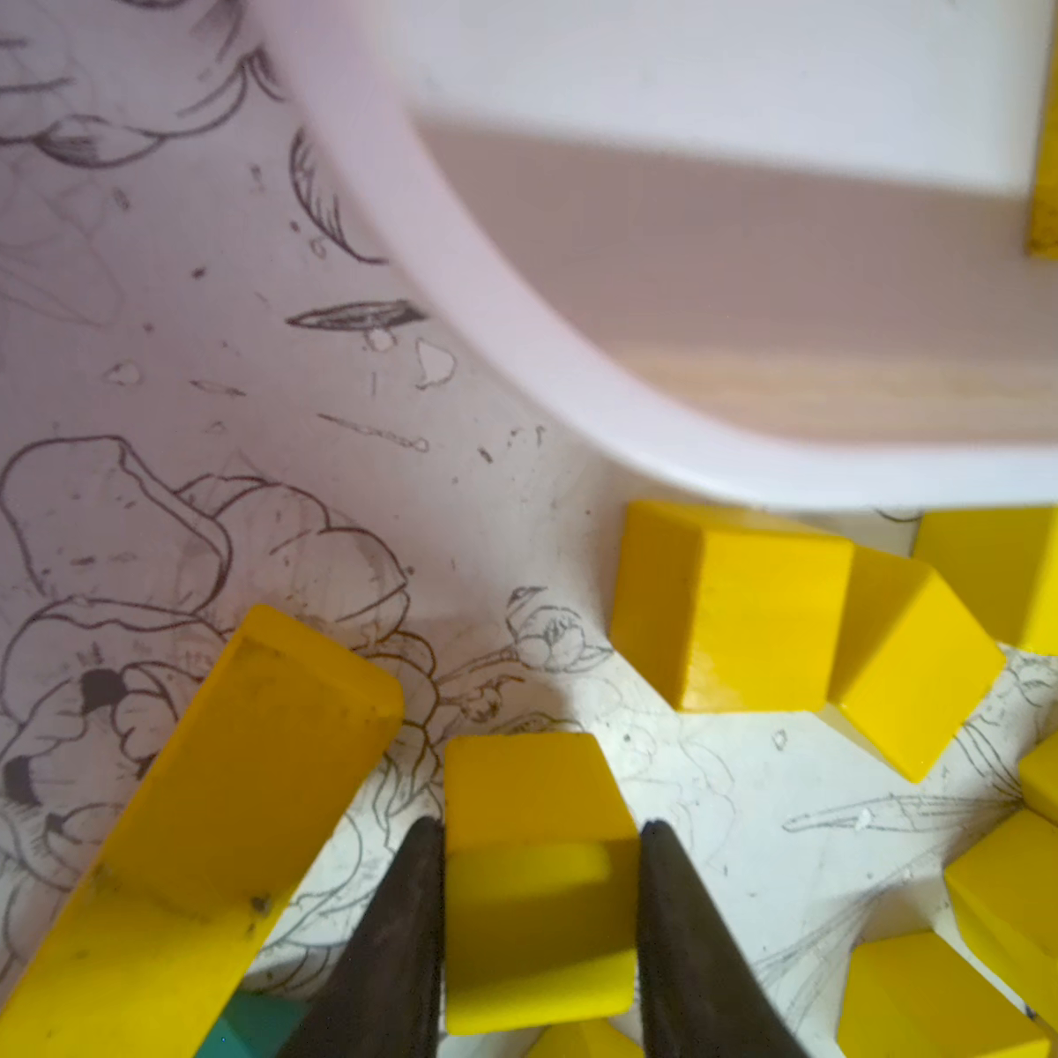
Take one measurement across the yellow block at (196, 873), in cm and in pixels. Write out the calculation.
True span ≈ 2.9 cm
Edge pixels: (116, 823), (274, 921)
Span in the image = √((274 − 116)² + (921 − 823)²) = 186 px
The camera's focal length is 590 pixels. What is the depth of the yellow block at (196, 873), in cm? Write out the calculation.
Depth = focal length × true span ÷ span in the image = 590 × 2.9 ÷ 186 = 9.2 cm
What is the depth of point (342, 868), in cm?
11.6
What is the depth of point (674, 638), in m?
0.098
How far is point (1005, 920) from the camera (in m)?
0.146
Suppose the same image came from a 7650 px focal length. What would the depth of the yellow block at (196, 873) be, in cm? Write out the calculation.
Depth = focal length × true span ÷ span in the image = 7650 × 2.9 ÷ 186 = 119.3 cm
